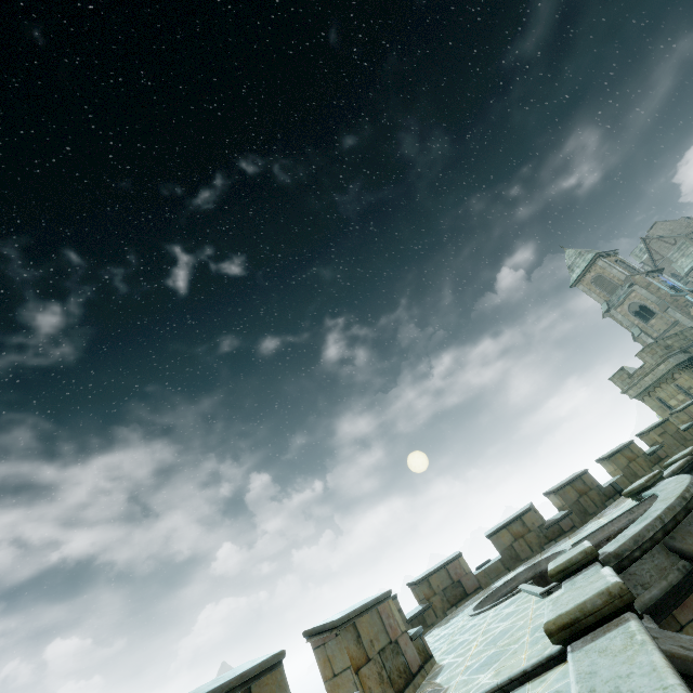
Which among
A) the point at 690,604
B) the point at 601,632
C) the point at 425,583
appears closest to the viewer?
the point at 601,632

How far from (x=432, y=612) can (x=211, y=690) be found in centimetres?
1207

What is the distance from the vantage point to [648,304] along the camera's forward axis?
43312mm

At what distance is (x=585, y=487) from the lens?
1434 centimetres

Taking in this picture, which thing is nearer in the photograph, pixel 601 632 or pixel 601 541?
pixel 601 632

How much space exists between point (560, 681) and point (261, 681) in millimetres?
3194

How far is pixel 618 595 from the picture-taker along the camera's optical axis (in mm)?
3322

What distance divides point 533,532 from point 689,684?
12.4m

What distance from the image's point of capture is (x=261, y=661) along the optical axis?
13.6ft

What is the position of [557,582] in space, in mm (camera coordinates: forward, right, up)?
(5992, 3642, -4073)

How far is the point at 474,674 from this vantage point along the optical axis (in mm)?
4988

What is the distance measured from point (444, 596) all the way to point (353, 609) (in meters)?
9.42

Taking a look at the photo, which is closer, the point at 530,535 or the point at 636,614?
the point at 636,614

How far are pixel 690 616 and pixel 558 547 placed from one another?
6715 millimetres

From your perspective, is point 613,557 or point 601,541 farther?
point 601,541

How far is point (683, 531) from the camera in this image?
641cm

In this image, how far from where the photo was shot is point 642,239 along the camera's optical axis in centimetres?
6769

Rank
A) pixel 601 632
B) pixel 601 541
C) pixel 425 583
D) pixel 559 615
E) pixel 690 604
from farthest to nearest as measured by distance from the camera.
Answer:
pixel 425 583
pixel 601 541
pixel 690 604
pixel 559 615
pixel 601 632

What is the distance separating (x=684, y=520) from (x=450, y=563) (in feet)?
31.1

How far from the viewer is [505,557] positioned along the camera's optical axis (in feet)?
45.6

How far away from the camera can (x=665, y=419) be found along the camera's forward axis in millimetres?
18172

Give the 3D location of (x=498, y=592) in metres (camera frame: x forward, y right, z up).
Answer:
(11.19, 4.91, -7.95)

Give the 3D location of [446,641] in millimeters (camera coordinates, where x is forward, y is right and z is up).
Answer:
(8469, 2448, -7212)
